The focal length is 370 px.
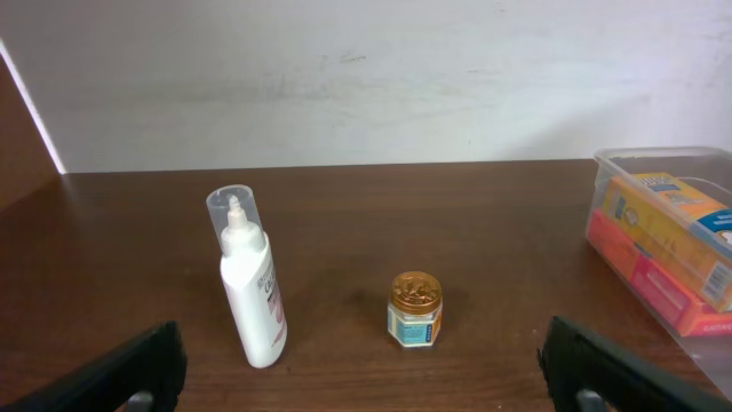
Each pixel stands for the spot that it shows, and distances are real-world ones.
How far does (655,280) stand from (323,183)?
0.419 meters

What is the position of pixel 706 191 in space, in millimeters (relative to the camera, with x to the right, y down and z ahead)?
(359, -16, 389)

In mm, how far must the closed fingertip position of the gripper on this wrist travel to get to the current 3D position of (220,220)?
175

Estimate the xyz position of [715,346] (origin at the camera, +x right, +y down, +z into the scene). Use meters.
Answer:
(0.260, 0.104, 0.276)

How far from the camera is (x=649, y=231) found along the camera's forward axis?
1.059ft

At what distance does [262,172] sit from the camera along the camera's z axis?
0.620m

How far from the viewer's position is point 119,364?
0.071 m

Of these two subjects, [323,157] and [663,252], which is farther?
[323,157]

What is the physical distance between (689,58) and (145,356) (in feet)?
2.413

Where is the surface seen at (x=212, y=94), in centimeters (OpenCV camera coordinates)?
(-24.1, -17.4, 57.2)

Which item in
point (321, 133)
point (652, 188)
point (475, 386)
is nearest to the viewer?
point (475, 386)

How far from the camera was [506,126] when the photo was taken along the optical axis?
592 millimetres

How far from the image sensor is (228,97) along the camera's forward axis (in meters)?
0.575

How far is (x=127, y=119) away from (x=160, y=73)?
4.09 inches

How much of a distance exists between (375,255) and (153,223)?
0.304 m

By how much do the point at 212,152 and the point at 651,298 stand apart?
0.617m

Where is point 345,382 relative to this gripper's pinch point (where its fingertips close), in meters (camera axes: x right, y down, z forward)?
(-0.015, 0.097, 0.180)

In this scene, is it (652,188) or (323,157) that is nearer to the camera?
(652,188)

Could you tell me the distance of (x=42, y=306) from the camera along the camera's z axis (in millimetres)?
361

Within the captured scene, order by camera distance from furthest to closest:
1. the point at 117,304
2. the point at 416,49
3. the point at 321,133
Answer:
the point at 321,133, the point at 416,49, the point at 117,304

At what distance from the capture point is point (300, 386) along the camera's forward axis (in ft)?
0.903

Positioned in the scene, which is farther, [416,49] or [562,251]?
[416,49]

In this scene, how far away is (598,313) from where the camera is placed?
1.072ft

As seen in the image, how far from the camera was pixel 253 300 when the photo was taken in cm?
24.9

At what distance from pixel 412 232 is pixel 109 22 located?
0.526 meters

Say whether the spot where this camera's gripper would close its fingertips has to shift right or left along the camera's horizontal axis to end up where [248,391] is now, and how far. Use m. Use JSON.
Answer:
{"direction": "left", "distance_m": 0.087}

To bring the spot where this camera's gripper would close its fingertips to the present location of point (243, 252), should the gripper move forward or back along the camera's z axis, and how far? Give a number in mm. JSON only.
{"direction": "forward", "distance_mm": 144}
